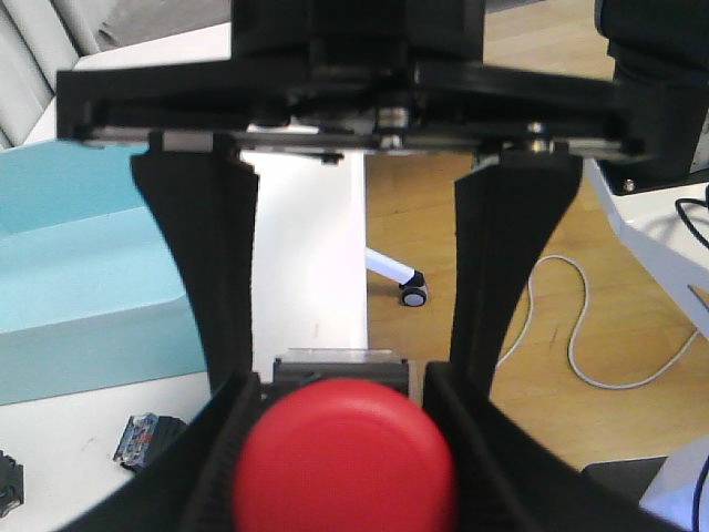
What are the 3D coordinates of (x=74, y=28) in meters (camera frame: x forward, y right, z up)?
(0.880, -0.451, 0.343)

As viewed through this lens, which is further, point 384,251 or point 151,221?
point 384,251

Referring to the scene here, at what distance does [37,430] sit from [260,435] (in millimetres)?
421

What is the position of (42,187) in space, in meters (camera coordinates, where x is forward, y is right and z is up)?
(0.596, -0.340, 0.059)

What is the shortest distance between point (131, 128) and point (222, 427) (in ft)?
0.27

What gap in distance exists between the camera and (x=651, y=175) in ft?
1.37

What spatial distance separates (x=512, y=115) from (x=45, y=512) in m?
0.41

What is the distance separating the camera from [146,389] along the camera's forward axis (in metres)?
0.42

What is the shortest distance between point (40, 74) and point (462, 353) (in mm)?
829

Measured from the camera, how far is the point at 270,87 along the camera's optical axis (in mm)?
124

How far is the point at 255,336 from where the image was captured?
1.392ft

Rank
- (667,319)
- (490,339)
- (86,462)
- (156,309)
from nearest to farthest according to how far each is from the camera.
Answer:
(490,339) → (156,309) → (86,462) → (667,319)

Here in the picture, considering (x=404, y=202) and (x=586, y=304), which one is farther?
(x=404, y=202)

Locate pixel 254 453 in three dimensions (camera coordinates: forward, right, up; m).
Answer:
(0.085, -0.016, -0.033)

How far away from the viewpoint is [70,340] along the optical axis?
371 millimetres

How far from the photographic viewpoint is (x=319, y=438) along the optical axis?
0.279ft

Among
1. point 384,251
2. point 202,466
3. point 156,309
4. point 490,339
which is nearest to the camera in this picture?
point 202,466

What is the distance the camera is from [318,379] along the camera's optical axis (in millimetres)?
107

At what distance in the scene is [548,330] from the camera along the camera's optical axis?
3.892ft

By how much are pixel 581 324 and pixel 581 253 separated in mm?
196

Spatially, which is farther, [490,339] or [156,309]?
[156,309]

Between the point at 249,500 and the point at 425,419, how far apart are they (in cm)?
3.0

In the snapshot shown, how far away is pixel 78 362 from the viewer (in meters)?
0.40
